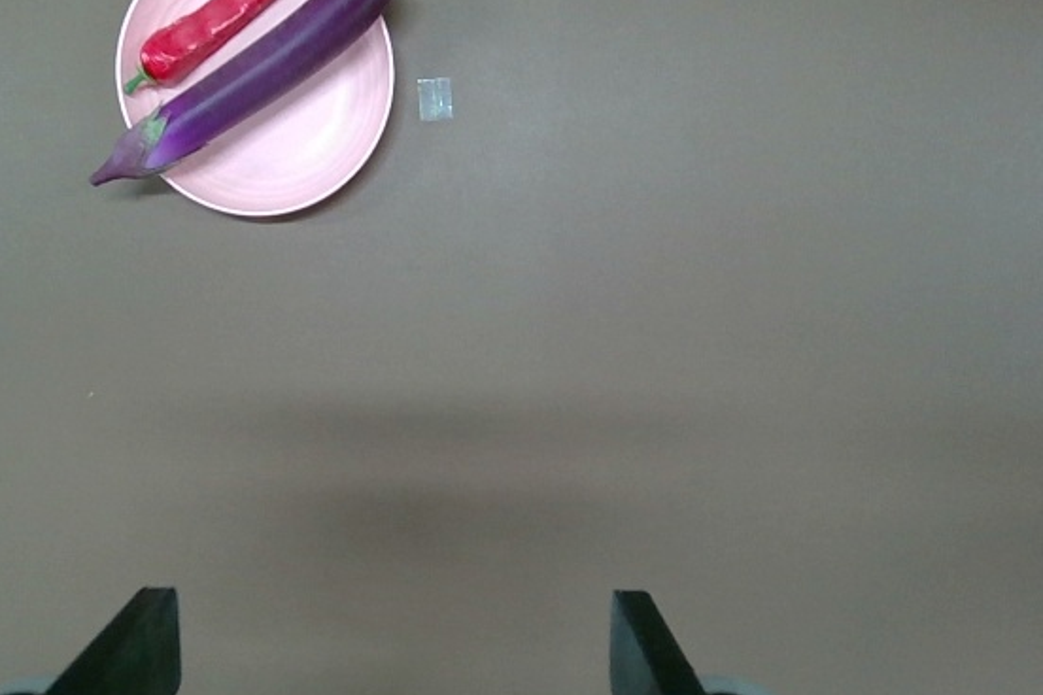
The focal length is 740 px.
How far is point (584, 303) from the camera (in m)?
0.552
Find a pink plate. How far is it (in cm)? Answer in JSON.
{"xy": [280, 161], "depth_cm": 54.5}
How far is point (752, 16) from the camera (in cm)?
52.5
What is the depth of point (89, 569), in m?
0.585
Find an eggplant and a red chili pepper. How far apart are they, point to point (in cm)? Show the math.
Eggplant: at (307, 42), depth: about 49.5 cm
Red chili pepper: at (176, 48), depth: about 51.1 cm
Gap across the image: about 9.5 cm
Depth gap = 51.1 - 49.5 = 1.6 cm
Total distance = sqrt(gap across the image^2 + depth gap^2) = sqrt(9.5^2 + 1.6^2) = 9.6 cm
